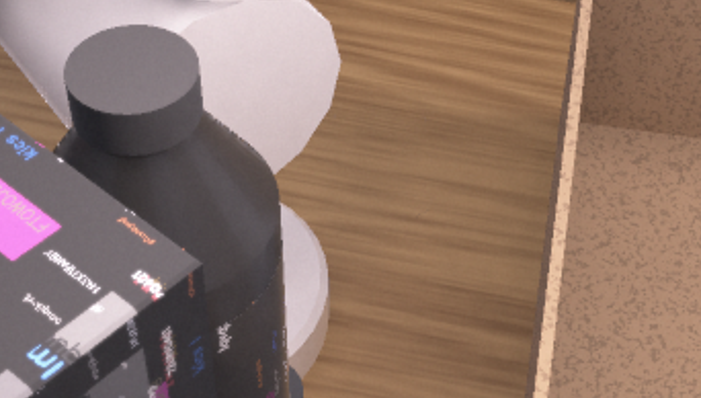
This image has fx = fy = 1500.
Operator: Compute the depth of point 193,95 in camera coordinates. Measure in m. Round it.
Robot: Roughly 0.35 meters.
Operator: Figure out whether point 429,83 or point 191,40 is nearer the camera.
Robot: Point 191,40.
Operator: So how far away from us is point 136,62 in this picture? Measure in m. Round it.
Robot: Roughly 0.35 meters.
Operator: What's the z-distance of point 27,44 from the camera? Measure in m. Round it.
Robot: Roughly 0.62 meters.
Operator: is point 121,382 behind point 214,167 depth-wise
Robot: No.
